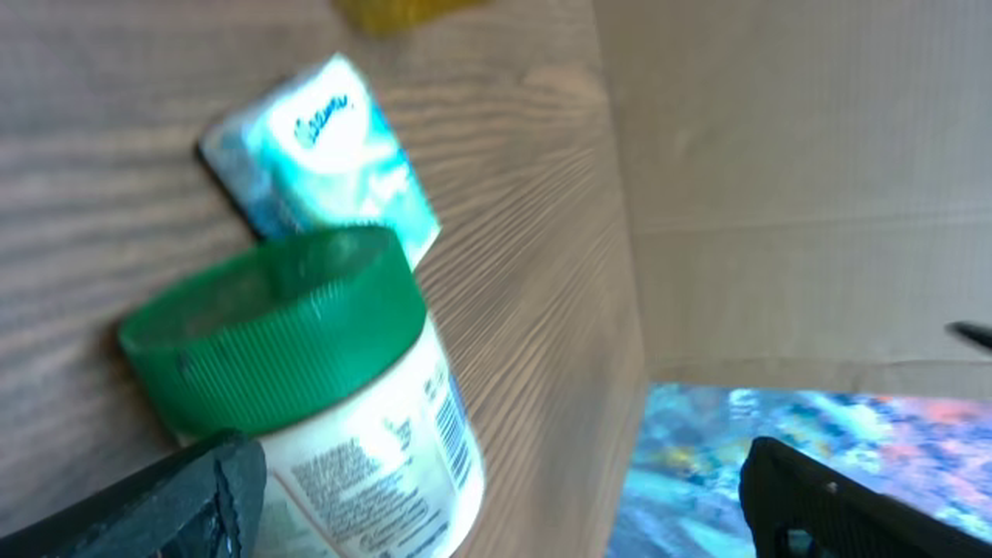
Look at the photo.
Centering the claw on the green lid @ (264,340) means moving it 4.5 centimetres to the left and 1.8 centimetres up.
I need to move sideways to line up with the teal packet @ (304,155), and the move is 5.4 centimetres to the left.
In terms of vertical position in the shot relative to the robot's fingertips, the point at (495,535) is further down.
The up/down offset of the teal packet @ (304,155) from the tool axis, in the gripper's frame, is 4.1 centimetres up.
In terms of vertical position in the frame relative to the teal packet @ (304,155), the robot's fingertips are further down.
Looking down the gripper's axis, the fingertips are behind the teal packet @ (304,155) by 7.3 centimetres.
